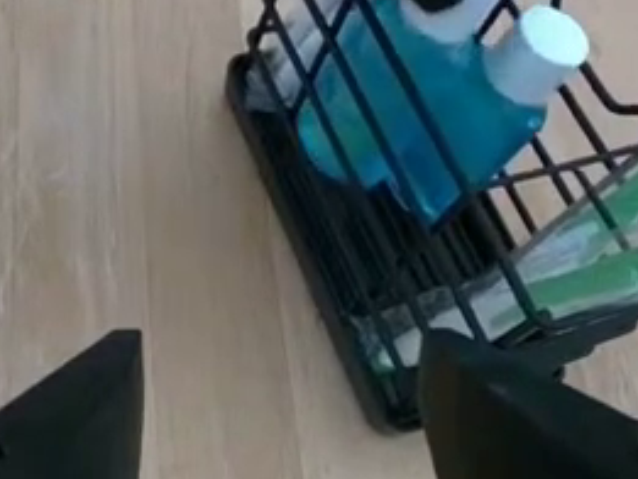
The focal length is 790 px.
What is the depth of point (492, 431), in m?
0.083
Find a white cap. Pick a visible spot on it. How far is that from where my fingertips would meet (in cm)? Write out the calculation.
Where the fingertips would meet: at (280, 357), depth: about 10.9 cm
White cap: at (539, 52), depth: about 22.2 cm
Ahead = object depth - fingertip depth = 22.2 - 10.9 = 11.3 cm
Right of the fingertips: about 8.4 cm
Down from the fingertips: about -6.7 cm
Straight-line distance = sqrt(ahead^2 + right^2 + down^2) = sqrt(11.3^2 + 8.4^2 + (-6.7)^2) = 15.6 cm
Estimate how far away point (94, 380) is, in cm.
8.6
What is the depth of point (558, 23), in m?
0.228
